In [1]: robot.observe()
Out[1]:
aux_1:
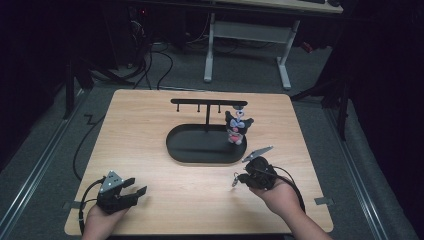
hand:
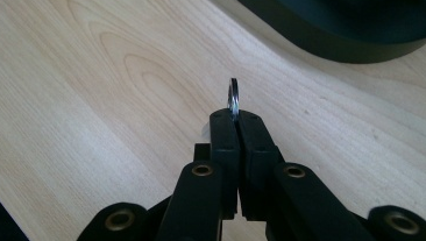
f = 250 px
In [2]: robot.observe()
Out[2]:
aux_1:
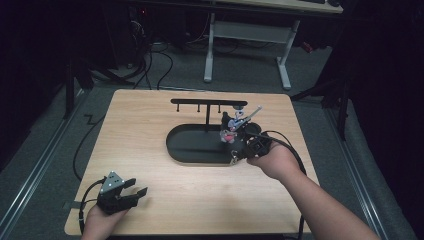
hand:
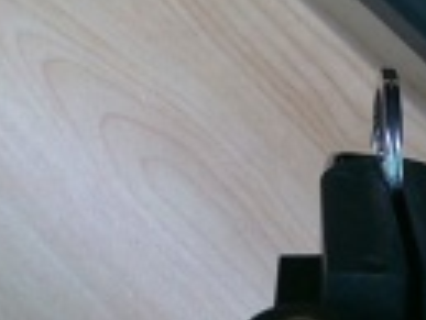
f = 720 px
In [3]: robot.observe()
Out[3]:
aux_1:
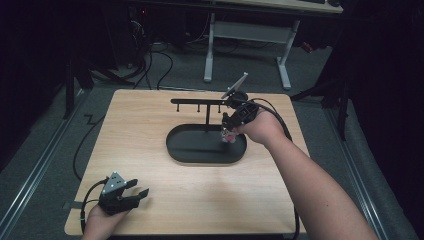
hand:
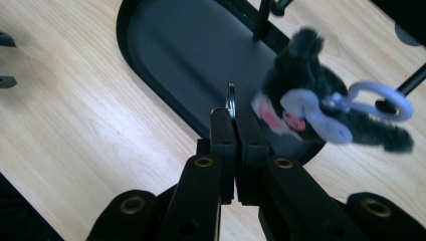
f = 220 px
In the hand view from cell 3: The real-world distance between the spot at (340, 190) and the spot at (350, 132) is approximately 18.3 centimetres.
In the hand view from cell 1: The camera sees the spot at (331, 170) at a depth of 16.6 centimetres.
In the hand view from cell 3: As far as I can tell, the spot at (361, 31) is 27.9 centimetres from the camera.
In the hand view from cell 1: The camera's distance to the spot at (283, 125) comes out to 17.5 centimetres.
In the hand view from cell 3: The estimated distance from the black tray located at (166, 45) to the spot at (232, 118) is 21.9 centimetres.
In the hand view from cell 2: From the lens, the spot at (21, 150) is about 27.0 centimetres away.
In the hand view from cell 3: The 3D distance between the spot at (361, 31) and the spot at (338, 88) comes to 20.6 centimetres.
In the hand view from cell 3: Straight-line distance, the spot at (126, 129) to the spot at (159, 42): 12.5 centimetres.
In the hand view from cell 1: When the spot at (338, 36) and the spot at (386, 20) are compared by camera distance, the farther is the spot at (386, 20).
